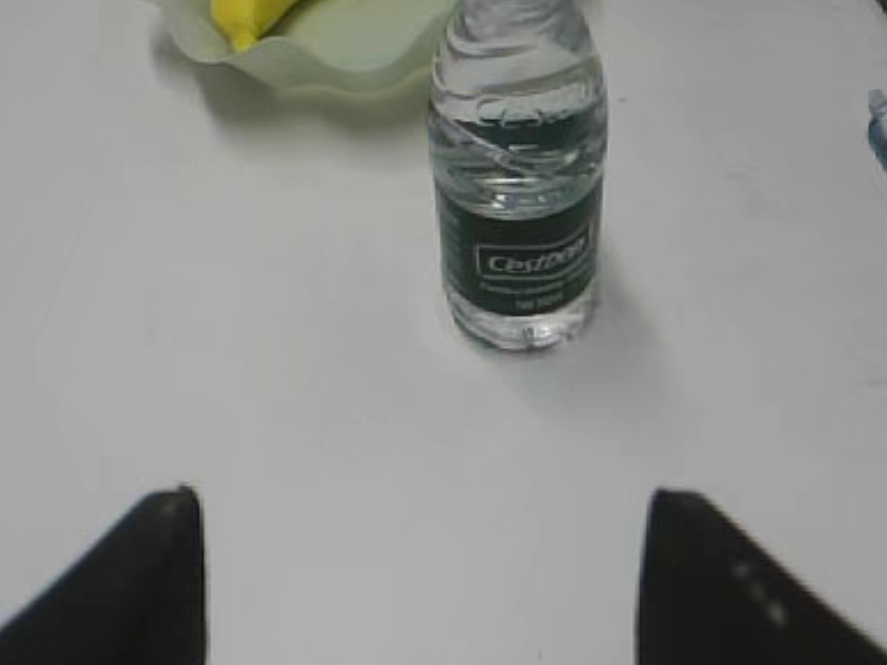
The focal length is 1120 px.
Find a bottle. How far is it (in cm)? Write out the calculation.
Location: (516, 115)
Edges: (429, 118), (606, 118)
Size in pixels = 606 - 429 = 177 px
True size ≈ 5.4 cm
Depth = focal length · true size / size in pixels = 1120 · 5.4 / 177 = 34.2 cm
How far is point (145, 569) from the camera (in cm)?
9.8
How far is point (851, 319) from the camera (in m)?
0.413
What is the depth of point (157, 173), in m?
0.501
